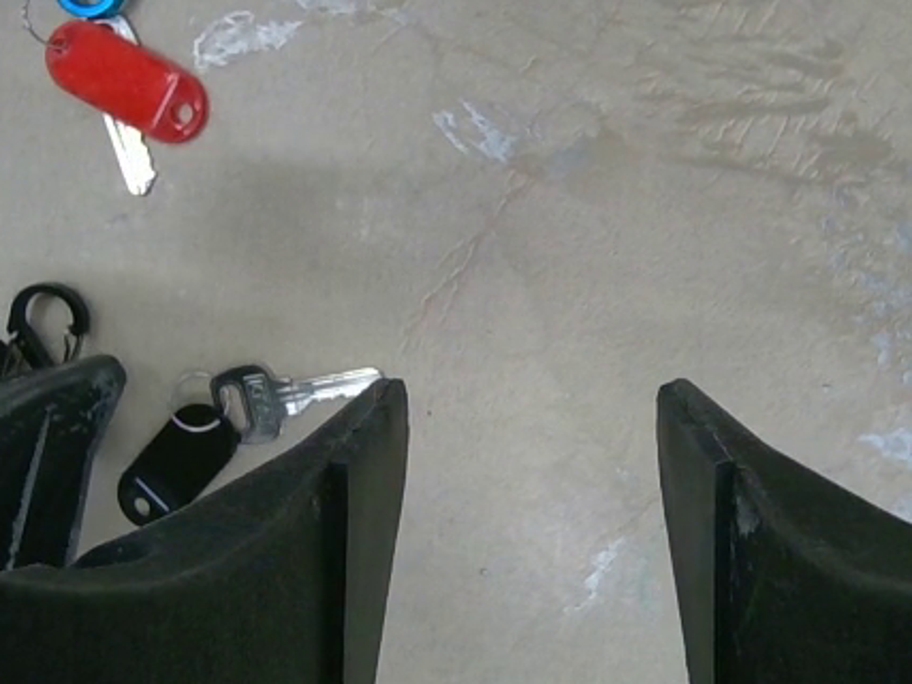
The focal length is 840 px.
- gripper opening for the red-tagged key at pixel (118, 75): 2.1 cm
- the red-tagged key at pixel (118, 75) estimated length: 5.0 cm
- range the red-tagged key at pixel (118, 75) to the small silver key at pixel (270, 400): 10.5 cm
